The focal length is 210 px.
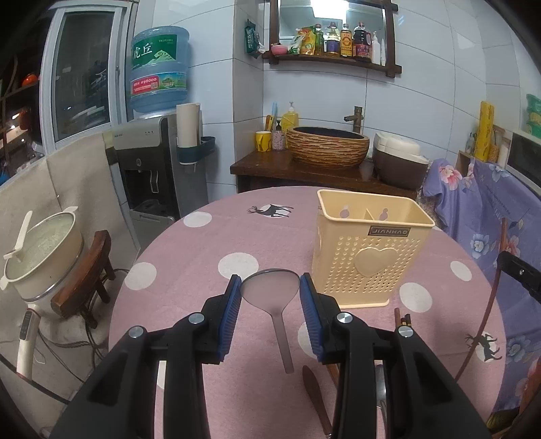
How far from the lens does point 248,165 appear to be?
83.9cm

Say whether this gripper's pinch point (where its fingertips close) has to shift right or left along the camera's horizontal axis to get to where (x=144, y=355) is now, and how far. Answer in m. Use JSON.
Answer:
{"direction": "left", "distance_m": 0.044}

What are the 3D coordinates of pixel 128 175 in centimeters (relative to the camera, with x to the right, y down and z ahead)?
(-63.6, -22.9, 75.1)

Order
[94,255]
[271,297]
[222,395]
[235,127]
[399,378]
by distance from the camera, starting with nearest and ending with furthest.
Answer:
[399,378] < [271,297] < [222,395] < [94,255] < [235,127]

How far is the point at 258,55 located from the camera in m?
0.742

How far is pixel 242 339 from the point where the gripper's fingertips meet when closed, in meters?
0.157

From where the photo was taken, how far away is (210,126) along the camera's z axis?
83.1cm

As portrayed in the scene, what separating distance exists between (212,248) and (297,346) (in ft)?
0.807

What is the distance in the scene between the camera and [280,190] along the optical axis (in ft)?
2.040

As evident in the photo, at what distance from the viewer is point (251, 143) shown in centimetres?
102.3

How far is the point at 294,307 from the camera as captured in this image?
28.2 cm

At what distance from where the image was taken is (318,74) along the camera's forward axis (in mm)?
901

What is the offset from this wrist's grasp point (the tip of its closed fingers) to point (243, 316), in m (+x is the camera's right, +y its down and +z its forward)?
(-0.038, 0.091, 0.137)

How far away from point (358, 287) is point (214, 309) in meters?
0.225

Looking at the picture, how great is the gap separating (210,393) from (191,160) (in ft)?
2.403

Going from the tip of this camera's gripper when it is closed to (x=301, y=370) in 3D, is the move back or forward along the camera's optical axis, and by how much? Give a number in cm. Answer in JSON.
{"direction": "forward", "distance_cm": 7.0}

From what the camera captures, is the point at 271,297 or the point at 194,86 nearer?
the point at 271,297

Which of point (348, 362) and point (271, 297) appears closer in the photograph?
point (348, 362)

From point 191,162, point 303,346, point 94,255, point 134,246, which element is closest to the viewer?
point 303,346

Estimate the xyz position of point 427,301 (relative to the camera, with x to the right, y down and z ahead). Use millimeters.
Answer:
(272, 131, 266)

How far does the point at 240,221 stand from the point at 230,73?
66.3 cm

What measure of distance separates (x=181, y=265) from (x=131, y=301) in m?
0.116

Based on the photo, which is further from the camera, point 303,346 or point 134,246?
point 134,246

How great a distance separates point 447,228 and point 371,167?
1.513 feet

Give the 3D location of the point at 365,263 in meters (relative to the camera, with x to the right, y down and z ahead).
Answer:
(0.111, 0.044, 0.222)

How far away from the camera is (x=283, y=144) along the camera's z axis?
105.4 centimetres

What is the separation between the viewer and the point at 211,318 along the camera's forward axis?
0.076 meters
